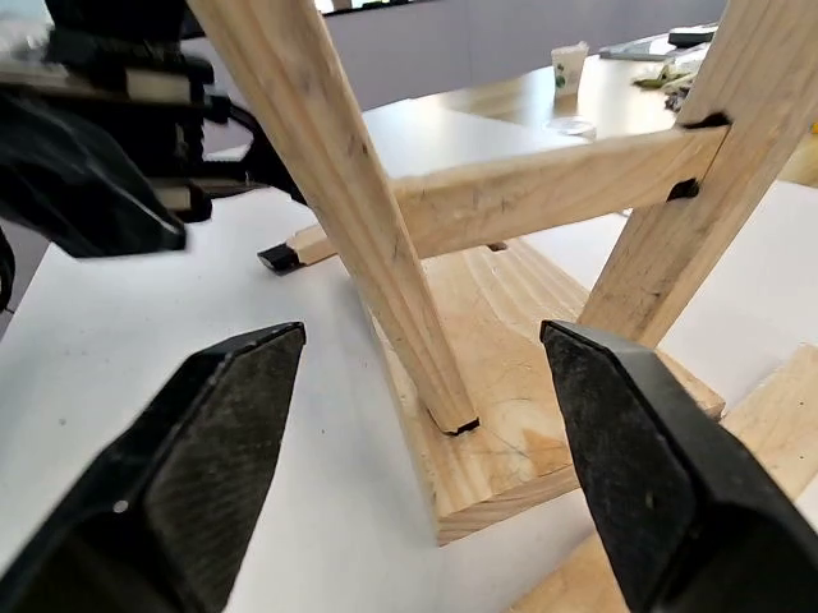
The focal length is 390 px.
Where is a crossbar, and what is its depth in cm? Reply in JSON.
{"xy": [550, 187], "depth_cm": 10.5}
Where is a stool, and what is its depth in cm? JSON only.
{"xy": [510, 293], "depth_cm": 25.0}
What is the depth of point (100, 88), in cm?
12.1
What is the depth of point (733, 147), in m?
0.108
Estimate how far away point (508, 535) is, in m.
0.155
